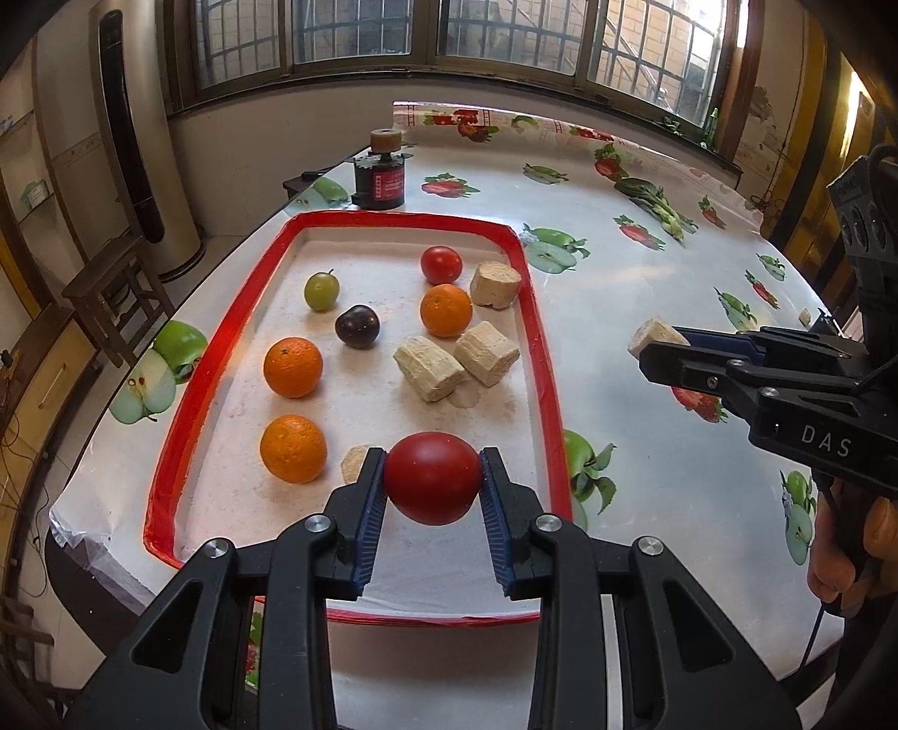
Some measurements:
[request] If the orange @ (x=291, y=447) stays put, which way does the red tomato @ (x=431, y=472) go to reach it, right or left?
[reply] left
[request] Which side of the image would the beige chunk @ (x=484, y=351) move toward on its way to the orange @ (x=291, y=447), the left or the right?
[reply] left
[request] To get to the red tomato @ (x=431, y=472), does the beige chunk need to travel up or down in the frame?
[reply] down
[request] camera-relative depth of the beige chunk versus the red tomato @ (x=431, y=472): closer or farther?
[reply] farther
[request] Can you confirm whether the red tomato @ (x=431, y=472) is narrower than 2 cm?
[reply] No.
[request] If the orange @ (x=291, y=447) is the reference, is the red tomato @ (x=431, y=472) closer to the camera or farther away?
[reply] closer
